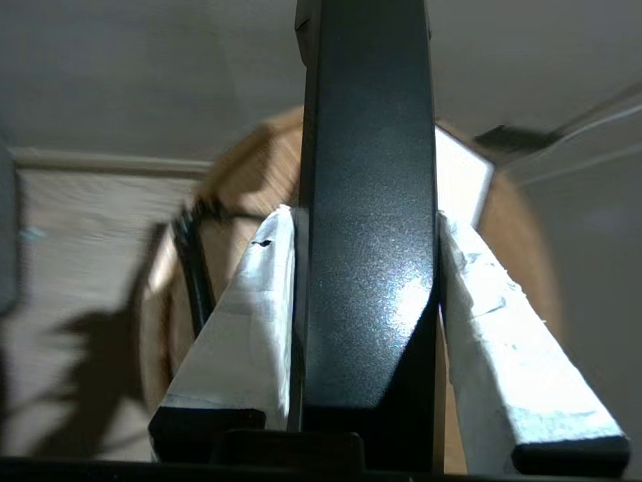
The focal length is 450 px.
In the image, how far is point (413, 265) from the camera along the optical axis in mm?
98

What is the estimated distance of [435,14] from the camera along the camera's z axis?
0.441 meters

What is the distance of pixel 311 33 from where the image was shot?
12.1 cm

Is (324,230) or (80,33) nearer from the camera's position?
(324,230)

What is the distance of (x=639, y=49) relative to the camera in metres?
0.564

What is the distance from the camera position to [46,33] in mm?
392

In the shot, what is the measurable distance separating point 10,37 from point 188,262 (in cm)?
27.8

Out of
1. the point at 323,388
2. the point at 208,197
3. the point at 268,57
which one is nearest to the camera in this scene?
the point at 323,388

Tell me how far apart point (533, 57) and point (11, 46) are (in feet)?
1.879

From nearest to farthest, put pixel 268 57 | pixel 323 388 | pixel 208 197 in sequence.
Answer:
pixel 323 388 → pixel 208 197 → pixel 268 57

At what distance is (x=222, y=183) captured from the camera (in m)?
0.342

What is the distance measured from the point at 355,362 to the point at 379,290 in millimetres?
16

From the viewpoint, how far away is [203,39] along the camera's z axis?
0.430 metres

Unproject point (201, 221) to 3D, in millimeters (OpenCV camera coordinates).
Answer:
(-89, -15, 332)

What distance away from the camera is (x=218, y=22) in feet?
1.338

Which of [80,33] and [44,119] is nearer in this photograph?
[80,33]

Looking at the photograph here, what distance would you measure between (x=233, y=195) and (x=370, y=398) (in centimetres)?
27.2

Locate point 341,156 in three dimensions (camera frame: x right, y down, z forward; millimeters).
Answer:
(5, -20, 105)

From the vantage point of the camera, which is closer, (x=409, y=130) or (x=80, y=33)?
(x=409, y=130)

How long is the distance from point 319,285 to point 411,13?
0.080 metres

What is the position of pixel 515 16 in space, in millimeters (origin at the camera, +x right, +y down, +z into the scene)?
(202, -233, 457)

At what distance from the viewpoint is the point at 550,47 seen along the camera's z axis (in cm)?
53.1
